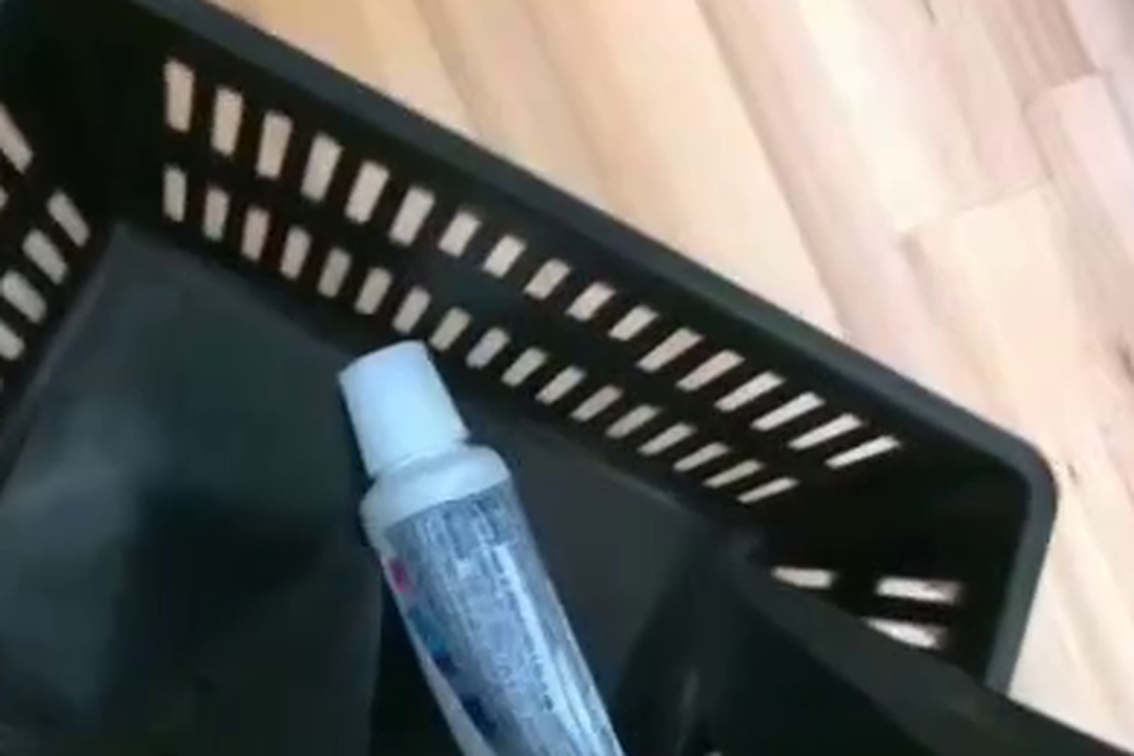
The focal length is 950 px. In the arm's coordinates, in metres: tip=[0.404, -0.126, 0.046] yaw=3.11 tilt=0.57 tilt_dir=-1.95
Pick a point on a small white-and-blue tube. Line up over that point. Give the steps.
Small white-and-blue tube: at (489, 620)
Where the gripper would land: (492, 584)
Gap right in the picture: about 0.000 m
Gap up in the picture: about -0.005 m
Picture right, in the arm's axes = (cos(yaw), sin(yaw)) = (cos(3.11), sin(3.11)) = (-1.000, 0.032)
Picture up, in the arm's axes = (-sin(yaw), cos(yaw)) = (-0.032, -1.000)
Move = gap right * picture right + gap up * picture up = 0.000 * (-1.000, 0.032) + (-0.005) * (-0.032, -1.000) = (0.000, 0.005) m
Goal = tip + move = (0.404, -0.126) + (0.000, 0.005) = (0.404, -0.121) m
Distance to move = sqrt(0.000^2 + 0.005^2) = 0.005 m
Already lined up (within 0.02 m)? 0.005 < 0.02, so yes
